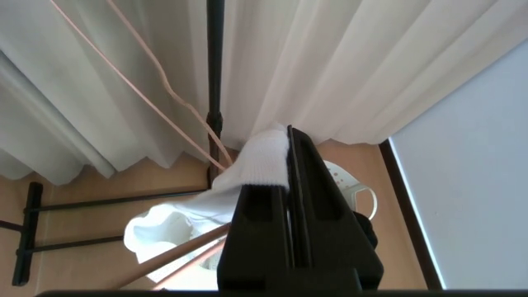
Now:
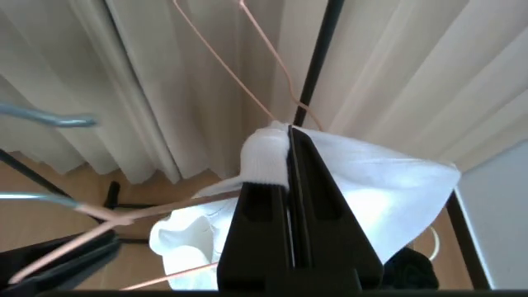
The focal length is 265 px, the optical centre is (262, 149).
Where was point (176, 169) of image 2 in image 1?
[106, 162]
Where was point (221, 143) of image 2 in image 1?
[150, 129]
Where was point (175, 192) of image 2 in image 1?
[111, 186]
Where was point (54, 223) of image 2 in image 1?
out of view
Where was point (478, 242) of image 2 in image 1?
[411, 193]
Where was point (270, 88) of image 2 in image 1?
[190, 66]
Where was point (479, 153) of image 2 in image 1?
[409, 113]
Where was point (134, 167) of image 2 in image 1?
[53, 167]
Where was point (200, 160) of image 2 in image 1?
[132, 149]
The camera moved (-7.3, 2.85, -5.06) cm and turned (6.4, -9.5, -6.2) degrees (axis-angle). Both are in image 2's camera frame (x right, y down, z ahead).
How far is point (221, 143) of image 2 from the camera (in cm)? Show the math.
Same point in image 1: (150, 129)
Lens distortion: small
Corrected for the turn = (150, 129) rotated by (-6.4, 9.5, 6.2) degrees = (200, 150)
Disparity in x = 200 - 221 = -21 px
Pixels from centre = 200 - 262 = -62 px
Depth = (focal length · move right - pixels from centre · move ahead) / disparity = (265 · (-7.3) - (-62) · (-5.06)) / (-21) = (-1934.5 - 313.72) / (-21) = -2248.22 / (-21) = 107.1 cm
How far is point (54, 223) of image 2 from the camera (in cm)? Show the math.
Same point in image 1: out of view, so can't triangulate
Depth by eye ≈ 122.4 cm
